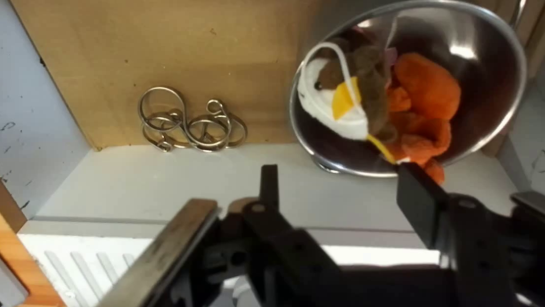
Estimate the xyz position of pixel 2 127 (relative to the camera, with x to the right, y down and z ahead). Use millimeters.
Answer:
(-166, -16, 228)

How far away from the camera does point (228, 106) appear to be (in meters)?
0.268

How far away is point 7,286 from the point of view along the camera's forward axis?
26.5 cm

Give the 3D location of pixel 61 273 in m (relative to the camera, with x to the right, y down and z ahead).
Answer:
(-0.149, 0.085, 0.263)

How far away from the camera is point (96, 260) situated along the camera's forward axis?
25.0 cm

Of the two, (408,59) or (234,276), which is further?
(408,59)

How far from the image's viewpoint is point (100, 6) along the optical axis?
0.229 metres

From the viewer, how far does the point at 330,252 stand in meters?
0.212

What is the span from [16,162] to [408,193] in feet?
0.781

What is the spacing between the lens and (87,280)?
265 millimetres

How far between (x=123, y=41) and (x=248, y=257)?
188 mm

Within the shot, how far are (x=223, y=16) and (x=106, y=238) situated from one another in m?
0.157

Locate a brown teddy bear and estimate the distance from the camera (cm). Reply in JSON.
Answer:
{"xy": [376, 86], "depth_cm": 16.8}

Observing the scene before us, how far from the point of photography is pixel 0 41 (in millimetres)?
226

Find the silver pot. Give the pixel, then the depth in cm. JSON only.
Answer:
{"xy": [493, 78], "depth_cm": 18.6}

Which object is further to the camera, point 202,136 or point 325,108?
point 202,136

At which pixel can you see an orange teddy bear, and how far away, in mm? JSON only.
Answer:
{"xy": [428, 86], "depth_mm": 185}

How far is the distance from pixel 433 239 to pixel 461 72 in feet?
0.361

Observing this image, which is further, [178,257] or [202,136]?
[202,136]

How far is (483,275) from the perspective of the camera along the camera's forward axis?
0.081m
